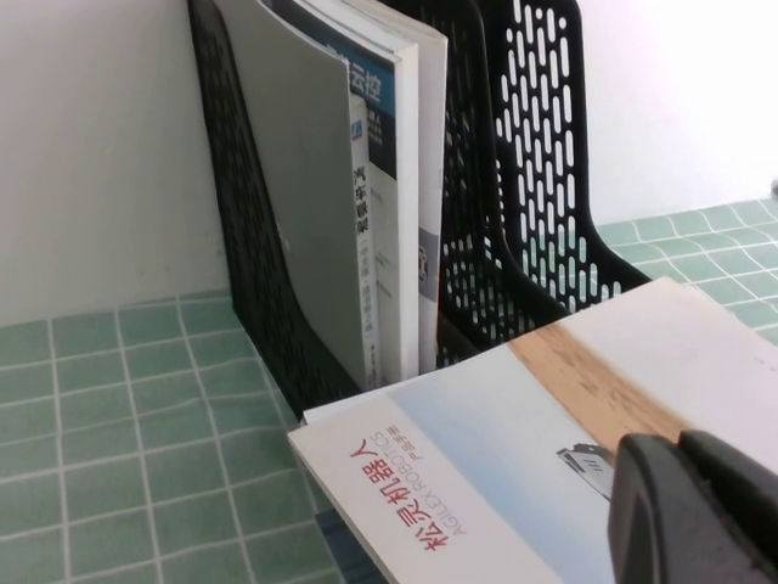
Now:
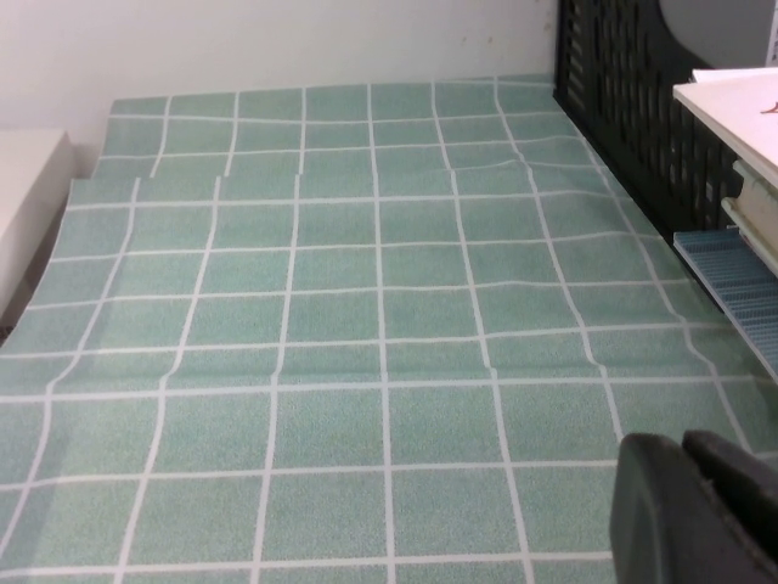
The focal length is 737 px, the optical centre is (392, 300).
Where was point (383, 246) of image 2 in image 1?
[70, 524]
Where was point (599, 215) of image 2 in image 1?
[272, 451]
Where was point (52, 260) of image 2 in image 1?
out of view
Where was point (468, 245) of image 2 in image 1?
[154, 507]
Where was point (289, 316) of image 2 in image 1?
out of view
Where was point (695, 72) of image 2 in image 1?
[306, 413]
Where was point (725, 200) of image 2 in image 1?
hidden
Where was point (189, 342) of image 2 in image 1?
out of view
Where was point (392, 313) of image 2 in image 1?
out of view
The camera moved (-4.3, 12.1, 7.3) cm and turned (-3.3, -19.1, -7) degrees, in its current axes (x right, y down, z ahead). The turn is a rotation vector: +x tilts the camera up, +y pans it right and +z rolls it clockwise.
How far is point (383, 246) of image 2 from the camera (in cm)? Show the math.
Match in image 1: (70, 524)
Lens distortion: small
Without the rotation = (70, 524) rotated by (3.3, 19.1, 7) degrees = (317, 439)
Parallax in y = 439 - 246 = 193 px
Pixels from centre = 439 - 300 = 139 px
Depth = (focal length * move down - pixels from centre * move ahead) / parallax = (737 * 12.1 - 139 * 7.3) / 193 = (8917.7 - 1014.7) / 193 = 7903 / 193 = 40.9 cm
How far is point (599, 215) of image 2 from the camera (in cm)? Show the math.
Match in image 1: (272, 451)
Lens distortion: small
Without the rotation = (272, 451) rotated by (3.3, 19.1, 7) degrees = (505, 406)
Parallax in y = 406 - 215 = 191 px
Pixels from centre = 406 - 300 = 106 px
Depth = (focal length * move down - pixels from centre * move ahead) / parallax = (737 * 12.1 - 106 * 7.3) / 191 = (8917.7 - 773.8) / 191 = 8143.9 / 191 = 42.6 cm
